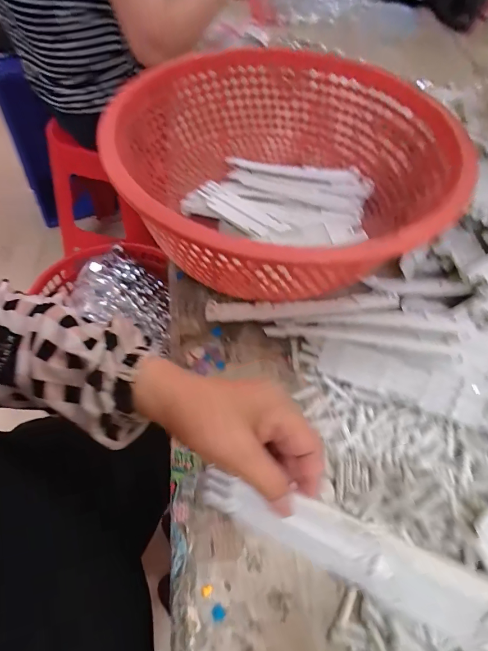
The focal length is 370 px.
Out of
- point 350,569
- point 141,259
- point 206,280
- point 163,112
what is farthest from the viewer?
point 141,259

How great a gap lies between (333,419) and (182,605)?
0.712ft

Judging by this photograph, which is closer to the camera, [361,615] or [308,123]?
[361,615]

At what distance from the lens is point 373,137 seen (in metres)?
0.57

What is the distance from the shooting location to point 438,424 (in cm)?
36.5

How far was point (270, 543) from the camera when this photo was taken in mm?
306

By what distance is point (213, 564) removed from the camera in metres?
0.29

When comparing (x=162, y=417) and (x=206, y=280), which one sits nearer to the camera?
(x=162, y=417)

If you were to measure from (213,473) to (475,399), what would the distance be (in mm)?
249

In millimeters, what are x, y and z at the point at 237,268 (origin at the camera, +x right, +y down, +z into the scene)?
(-10, -51, 357)

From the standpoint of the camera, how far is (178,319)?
0.44 meters

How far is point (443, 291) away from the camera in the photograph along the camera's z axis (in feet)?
1.57

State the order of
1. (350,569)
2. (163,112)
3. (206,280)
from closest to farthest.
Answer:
1. (350,569)
2. (206,280)
3. (163,112)

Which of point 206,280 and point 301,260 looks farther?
point 206,280

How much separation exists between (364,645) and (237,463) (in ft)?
0.63

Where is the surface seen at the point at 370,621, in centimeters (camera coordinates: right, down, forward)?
(9.6, 23.1, 27.9)

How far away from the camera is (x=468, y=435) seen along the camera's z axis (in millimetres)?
350

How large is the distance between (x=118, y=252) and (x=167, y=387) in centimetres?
90.9

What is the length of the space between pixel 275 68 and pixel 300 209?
0.703ft

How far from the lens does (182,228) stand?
0.32 metres

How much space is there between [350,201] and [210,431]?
413 mm

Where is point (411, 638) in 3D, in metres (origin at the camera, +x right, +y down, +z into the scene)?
(0.122, 0.235, 0.271)

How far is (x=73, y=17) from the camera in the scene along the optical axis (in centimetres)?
78.4
